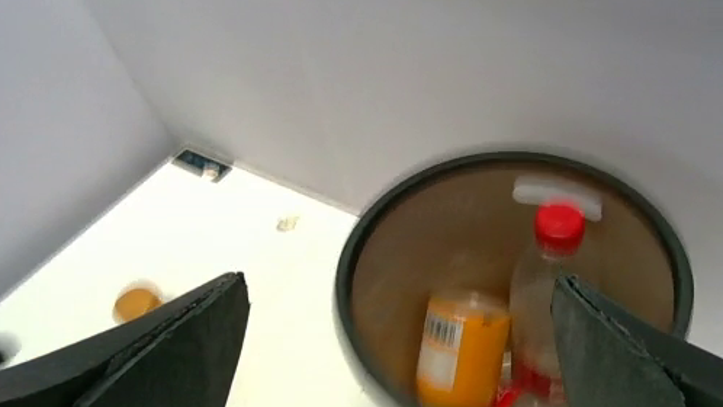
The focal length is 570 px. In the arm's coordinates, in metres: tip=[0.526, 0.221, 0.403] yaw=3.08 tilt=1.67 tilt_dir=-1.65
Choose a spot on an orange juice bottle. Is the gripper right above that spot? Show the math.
Orange juice bottle: pixel (462, 355)
Where the gripper would land: below the image
Error right in the image ≈ -0.004 m
Error up in the image ≈ 0.123 m
Image right, in the arm's axes = (cos(yaw), sin(yaw)) = (cos(3.08), sin(3.08)) = (-0.998, 0.062)
Image up, in the arm's axes = (-sin(yaw), cos(yaw)) = (-0.062, -0.998)
Move = error right × image right + error up × image up = -0.004 × (-0.998, 0.062) + 0.123 × (-0.062, -0.998) = (-0.004, -0.123) m
Goal = tip + move = (0.526, 0.221) + (-0.004, -0.123) = (0.522, 0.098) m
Length of the move = √((-0.004)² + (-0.123)²) = 0.123 m
Lined up (within 0.02 m)? 0.123 ≥ 0.02, so no
